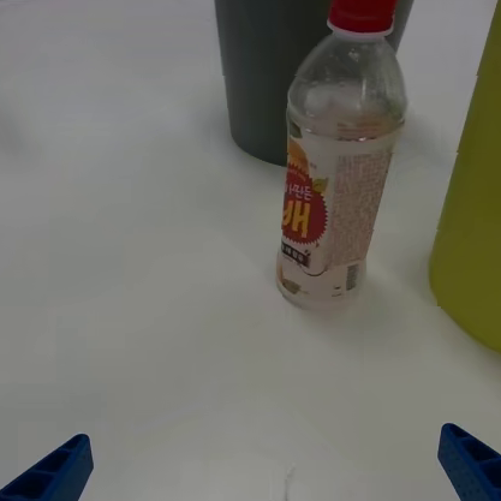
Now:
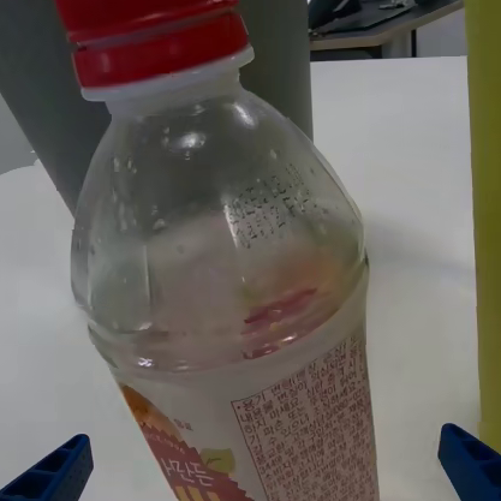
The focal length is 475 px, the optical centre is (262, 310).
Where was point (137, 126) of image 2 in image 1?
[343, 44]
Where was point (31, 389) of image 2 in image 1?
[160, 165]
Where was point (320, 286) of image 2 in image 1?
[383, 123]
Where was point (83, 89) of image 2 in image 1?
[328, 22]
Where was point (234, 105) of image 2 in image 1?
[377, 46]
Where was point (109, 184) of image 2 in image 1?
[324, 61]
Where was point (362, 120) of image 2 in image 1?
[442, 35]
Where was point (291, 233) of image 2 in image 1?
[380, 100]
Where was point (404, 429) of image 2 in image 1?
[388, 245]
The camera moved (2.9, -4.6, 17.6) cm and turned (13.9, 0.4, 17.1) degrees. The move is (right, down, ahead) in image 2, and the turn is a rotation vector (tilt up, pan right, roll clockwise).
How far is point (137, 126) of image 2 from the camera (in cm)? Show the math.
Same point in image 1: (343, 44)
Lens distortion: small
Without the rotation = (343, 44) rotated by (-13.9, -0.4, -17.1) degrees = (274, 168)
Parallax in x = 274 - 137 = 137 px
Pixels from centre = 274 - 262 = 12 px
Depth = (focal length * move right - pixels from centre * move ahead) / parallax = (475 * 2.9 - 12 * 17.6) / 137 = (1377.5 - 211.2) / 137 = 1166.3 / 137 = 8.5 cm
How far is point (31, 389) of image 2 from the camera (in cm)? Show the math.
Same point in image 1: (160, 165)
Lens distortion: small
Without the rotation = (160, 165) rotated by (-13.9, -0.4, -17.1) degrees = (140, 318)
Parallax in x = 140 - 31 = 109 px
Pixels from centre = 140 - 262 = -122 px
Depth = (focal length * move right - pixels from centre * move ahead) / parallax = (475 * 2.9 - (-122) * 17.6) / 109 = (1377.5 - (-2147.2)) / 109 = 3524.7 / 109 = 32.3 cm
